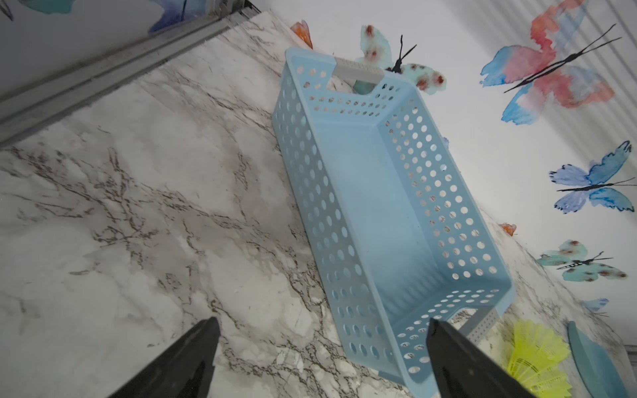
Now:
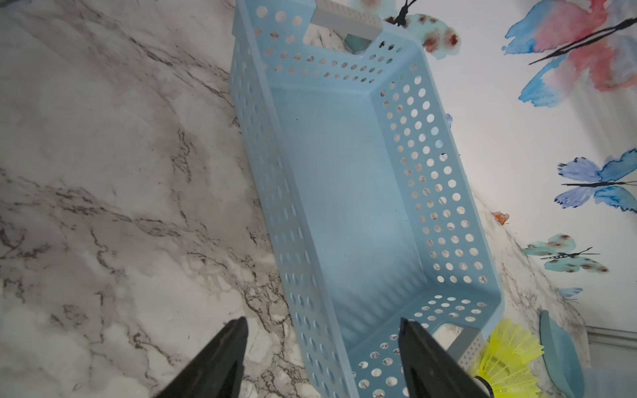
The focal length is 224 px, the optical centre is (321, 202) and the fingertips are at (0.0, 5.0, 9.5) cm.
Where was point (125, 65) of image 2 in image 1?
[204, 111]
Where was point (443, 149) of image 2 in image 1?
[442, 161]
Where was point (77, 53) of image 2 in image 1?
[175, 104]
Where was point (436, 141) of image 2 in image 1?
[436, 155]
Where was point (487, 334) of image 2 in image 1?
[501, 312]
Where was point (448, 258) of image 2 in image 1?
[459, 255]
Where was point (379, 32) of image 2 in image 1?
[381, 77]
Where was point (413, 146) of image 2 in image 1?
[417, 162]
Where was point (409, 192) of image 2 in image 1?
[418, 201]
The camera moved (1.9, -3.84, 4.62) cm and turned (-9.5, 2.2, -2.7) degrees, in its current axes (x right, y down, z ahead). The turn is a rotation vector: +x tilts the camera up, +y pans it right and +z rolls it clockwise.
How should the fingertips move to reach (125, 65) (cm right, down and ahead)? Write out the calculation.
Same point in image 1: (204, 111)
Lens distortion: small
With the camera's turn undone = (204, 111) rotated by (9.5, -2.2, 2.7) degrees = (187, 55)
Disparity in x = 187 - 125 = 62 px
Pixels from centre = 187 - 321 = -134 px
Depth = (focal length * move right - pixels from centre * move ahead) / disparity = (224 * 1.9 - (-134) * 4.62) / 62 = (425.6 - (-619.08)) / 62 = 1044.68 / 62 = 16.8 cm
Right of the camera ≈ -14.7 cm
Down from the camera ≈ -9.7 cm
Offset = (right, down, depth) - fingertips = (-14.7, -9.7, 16.8) - (0.0, 5.0, 9.5) = (-14.7, -14.7, 7.3) cm
Between the fingers? no
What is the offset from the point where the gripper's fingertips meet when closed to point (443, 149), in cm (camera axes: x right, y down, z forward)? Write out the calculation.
Same point in image 1: (442, 161)
Lens distortion: small
With the camera's turn undone = (442, 161) rotated by (9.5, -2.2, 2.7) degrees = (439, 128)
Disparity in y = 128 - 149 = -21 px
Pixels from centre = 128 - 202 = -74 px
Depth = (focal length * move down - pixels from centre * move ahead) / disparity = (224 * (-3.84) - (-74) * 4.62) / (-21) = (-860.16 - (-341.88)) / (-21) = -518.28 / (-21) = 24.7 cm
Right of the camera ≈ 13.5 cm
Down from the camera ≈ -5.6 cm
Offset = (right, down, depth) - fingertips = (13.5, -5.6, 24.7) - (0.0, 5.0, 9.5) = (13.5, -10.6, 15.2) cm
Between the fingers? no
